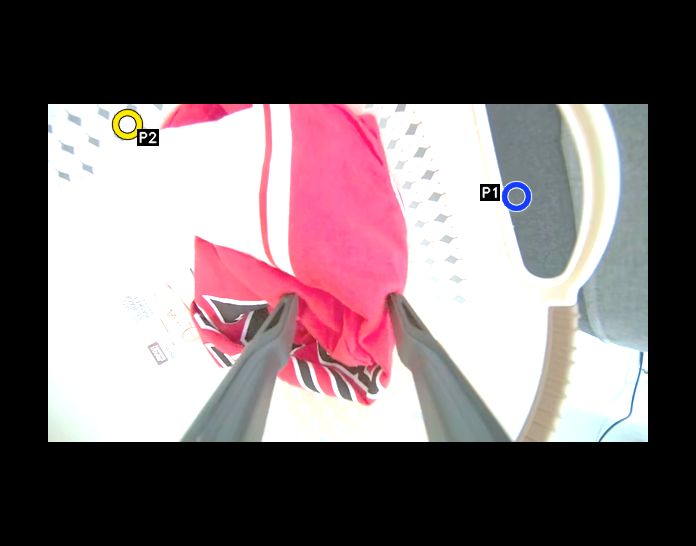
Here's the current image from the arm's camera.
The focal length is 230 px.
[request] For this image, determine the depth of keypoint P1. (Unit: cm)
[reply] around 22.9 cm
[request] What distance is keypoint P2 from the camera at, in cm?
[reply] around 13.7 cm
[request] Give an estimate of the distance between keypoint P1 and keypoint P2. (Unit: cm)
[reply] around 32.9 cm
